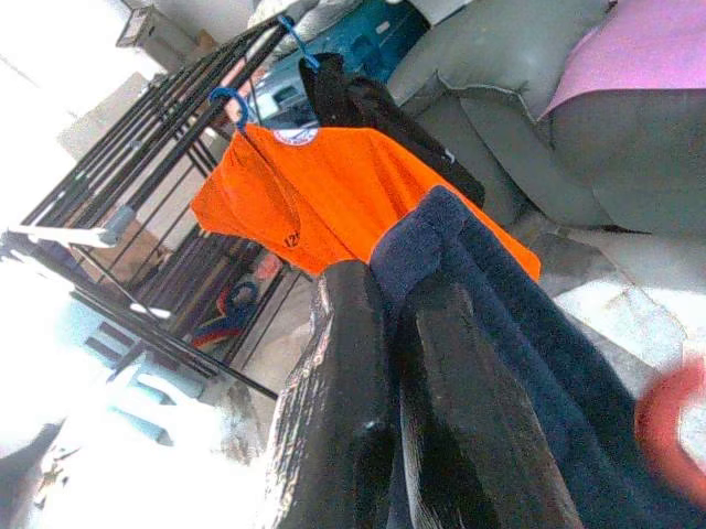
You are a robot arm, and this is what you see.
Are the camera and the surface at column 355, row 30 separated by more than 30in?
yes
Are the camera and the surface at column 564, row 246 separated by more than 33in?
yes
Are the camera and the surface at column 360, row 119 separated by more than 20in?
yes
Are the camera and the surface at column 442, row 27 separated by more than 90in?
no
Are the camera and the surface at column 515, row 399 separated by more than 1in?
yes
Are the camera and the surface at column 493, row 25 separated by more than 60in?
no
